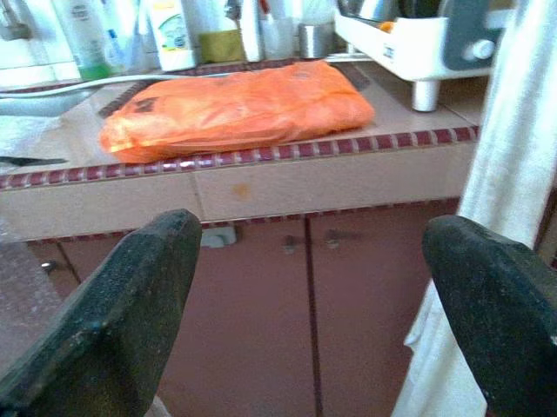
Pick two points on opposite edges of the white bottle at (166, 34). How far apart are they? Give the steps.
Real size: about 7.1 cm
Opposite edges: (155, 37), (188, 30)
Size in pixels = sqrt((188 - 155)^2 + (37 - 30)^2) = 34 px
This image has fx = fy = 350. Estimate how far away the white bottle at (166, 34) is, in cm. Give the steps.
Depth = focal length * real size / size in pixels = 350 * 7.1 / 34 = 73.1 cm
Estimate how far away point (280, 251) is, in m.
0.472
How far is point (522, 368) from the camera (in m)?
0.063
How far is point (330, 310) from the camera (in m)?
0.550
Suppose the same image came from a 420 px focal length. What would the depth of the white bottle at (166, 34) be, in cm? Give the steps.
Depth = focal length * real size / size in pixels = 420 * 7.1 / 34 = 87.7 cm
